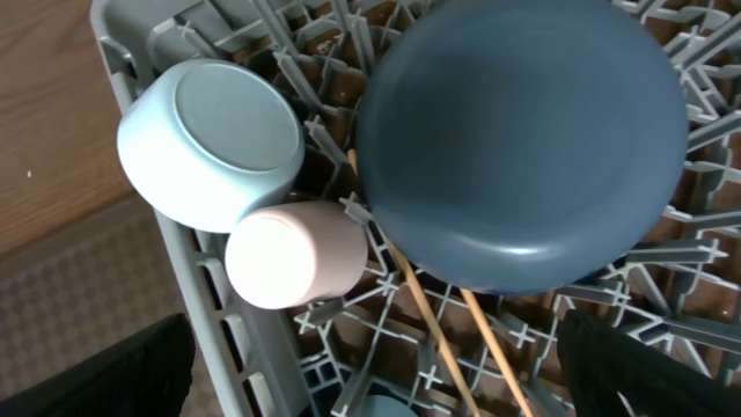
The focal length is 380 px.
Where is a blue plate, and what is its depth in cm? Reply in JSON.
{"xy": [521, 139], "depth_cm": 19.9}
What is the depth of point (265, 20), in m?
0.277
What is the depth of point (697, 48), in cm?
26.5
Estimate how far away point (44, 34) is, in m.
0.387
